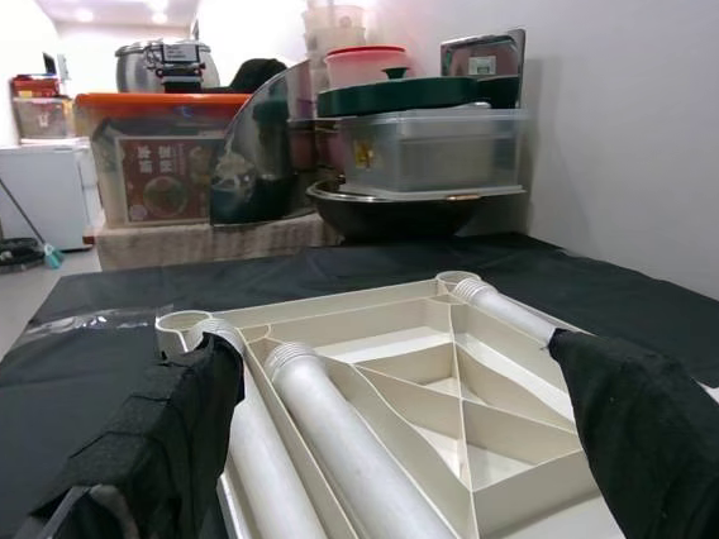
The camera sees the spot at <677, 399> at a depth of 7cm.
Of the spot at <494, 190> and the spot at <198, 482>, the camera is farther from the spot at <494, 190>.
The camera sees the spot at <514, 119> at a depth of 92cm.
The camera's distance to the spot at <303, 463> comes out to 32cm.
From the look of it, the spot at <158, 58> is 113cm from the camera.
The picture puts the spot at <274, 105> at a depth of 119cm.
